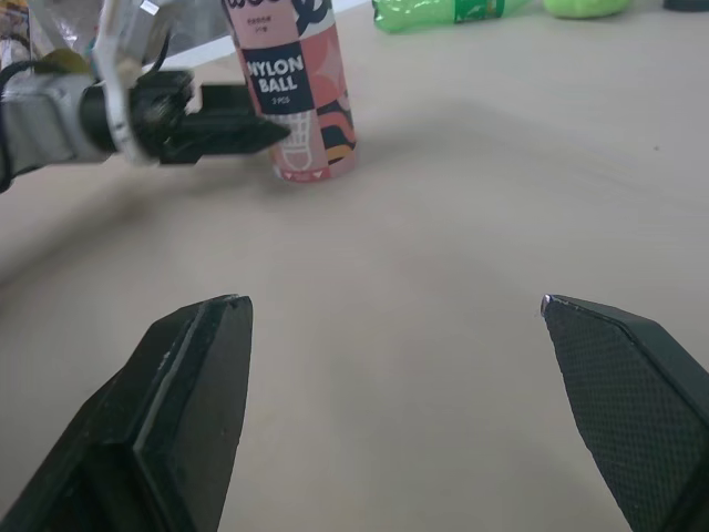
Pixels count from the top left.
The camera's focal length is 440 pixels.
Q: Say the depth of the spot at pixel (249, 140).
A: 11.5 inches
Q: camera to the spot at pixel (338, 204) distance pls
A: 11.7 inches
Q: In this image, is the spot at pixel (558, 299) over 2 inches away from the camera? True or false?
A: true
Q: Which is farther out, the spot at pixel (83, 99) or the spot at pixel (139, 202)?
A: the spot at pixel (139, 202)
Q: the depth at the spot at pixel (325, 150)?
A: 11.9 inches
